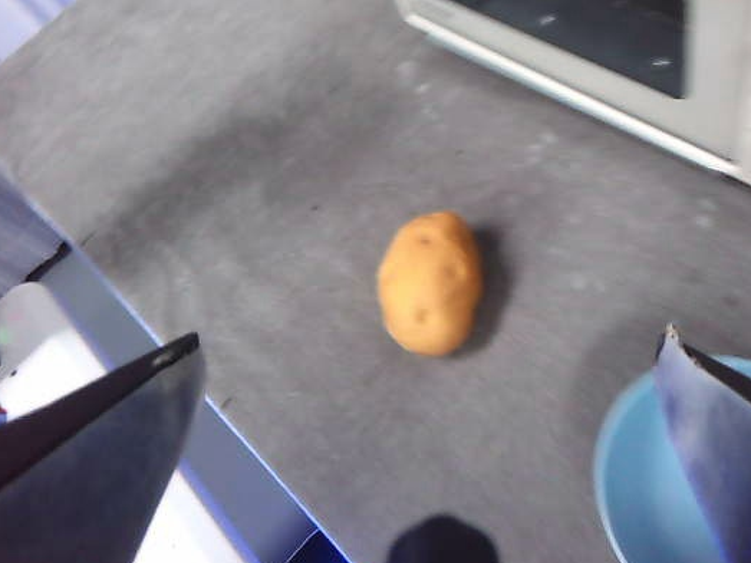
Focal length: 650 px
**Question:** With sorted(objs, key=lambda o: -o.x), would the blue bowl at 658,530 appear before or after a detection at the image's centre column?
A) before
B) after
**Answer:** A

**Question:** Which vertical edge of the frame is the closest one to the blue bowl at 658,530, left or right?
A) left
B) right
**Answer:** B

